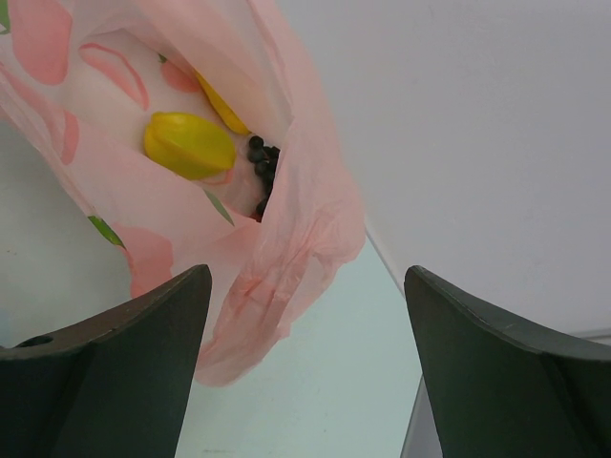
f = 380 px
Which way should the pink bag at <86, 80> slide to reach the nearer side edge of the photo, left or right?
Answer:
Left.
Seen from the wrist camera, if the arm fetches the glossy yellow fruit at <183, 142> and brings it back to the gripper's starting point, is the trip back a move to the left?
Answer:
No.
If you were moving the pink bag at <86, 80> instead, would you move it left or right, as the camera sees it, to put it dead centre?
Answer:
Right.
